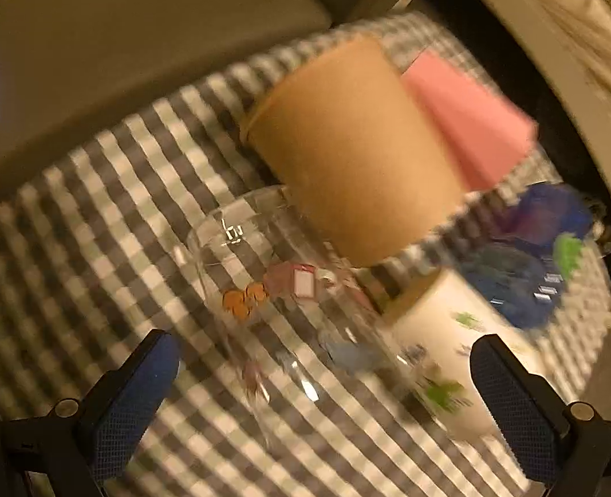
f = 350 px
<question>Tell me the distance from the viewpoint to the checked tablecloth near (70, 278). Answer in a sentence.</question>
<answer>Looking through the camera, the checked tablecloth near (70, 278) is about 15.5 cm away.</answer>
<question>Depth estimate for the pink box near (470, 129), please. Answer in a sentence.</question>
<answer>The depth of the pink box near (470, 129) is 19.6 cm.</answer>
<question>What is the depth value of the brown paper cup near (356, 152)? Answer in a sentence.</question>
<answer>The camera depth at the brown paper cup near (356, 152) is 13.9 cm.</answer>
<question>Could you estimate how far point (568, 51) is from the camera? Answer in a sentence.</question>
<answer>Along the camera's viewing axis, point (568, 51) is 74.6 cm out.</answer>
<question>I want to know how far point (523, 56) is from the camera. Answer in a sentence.</question>
<answer>The z-distance from the camera to point (523, 56) is 104.3 cm.</answer>
<question>Checking: how far is point (464, 145) from my camera right now? Answer in a sentence.</question>
<answer>From the viewpoint of this photo, point (464, 145) is 20.3 cm away.</answer>
<question>What's the camera depth reading for point (92, 165)? Answer in a sentence.</question>
<answer>The estimated depth of point (92, 165) from the camera is 16.9 cm.</answer>
<question>What is the distance between the brown paper cup near (356, 152) and point (568, 51), measured point to point? Answer in a sentence.</question>
<answer>The estimated distance from point (568, 51) to the brown paper cup near (356, 152) is 115.9 cm.</answer>
